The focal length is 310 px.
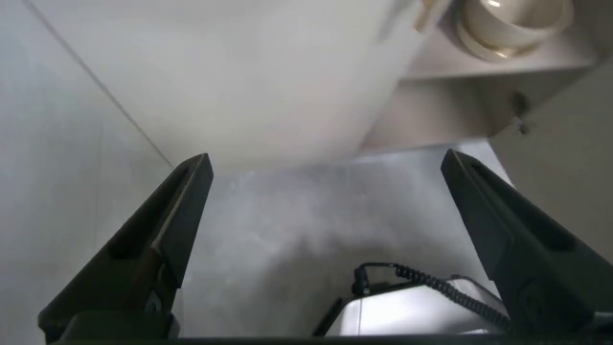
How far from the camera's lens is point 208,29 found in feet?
1.002

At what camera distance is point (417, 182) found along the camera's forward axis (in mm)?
897

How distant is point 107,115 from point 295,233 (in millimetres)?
516

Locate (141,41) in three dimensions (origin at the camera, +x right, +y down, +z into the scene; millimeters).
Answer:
(-161, -132, 304)

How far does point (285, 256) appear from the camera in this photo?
2.597 ft

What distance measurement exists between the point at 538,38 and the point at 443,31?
139mm

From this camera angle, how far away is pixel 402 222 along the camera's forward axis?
861mm

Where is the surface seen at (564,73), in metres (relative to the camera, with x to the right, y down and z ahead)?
(0.529, -0.211, 0.631)

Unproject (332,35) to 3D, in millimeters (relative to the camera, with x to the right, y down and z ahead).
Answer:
(30, -156, 345)

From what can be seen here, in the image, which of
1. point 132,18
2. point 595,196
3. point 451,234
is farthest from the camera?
point 451,234

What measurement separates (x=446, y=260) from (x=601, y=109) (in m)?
0.474

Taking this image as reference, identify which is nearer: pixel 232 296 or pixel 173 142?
pixel 173 142

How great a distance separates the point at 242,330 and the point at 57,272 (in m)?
0.492

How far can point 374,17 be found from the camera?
0.331 metres

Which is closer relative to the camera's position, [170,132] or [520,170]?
[170,132]

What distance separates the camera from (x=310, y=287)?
78.5 centimetres

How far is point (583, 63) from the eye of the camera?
558mm

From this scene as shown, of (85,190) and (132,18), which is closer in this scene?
(132,18)

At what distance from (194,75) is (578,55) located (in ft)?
2.166

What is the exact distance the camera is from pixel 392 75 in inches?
17.40

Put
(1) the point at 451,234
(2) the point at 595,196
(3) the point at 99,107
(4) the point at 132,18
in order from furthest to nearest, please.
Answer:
1. (1) the point at 451,234
2. (2) the point at 595,196
3. (3) the point at 99,107
4. (4) the point at 132,18

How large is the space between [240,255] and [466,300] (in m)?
0.503

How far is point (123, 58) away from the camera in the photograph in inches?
12.66
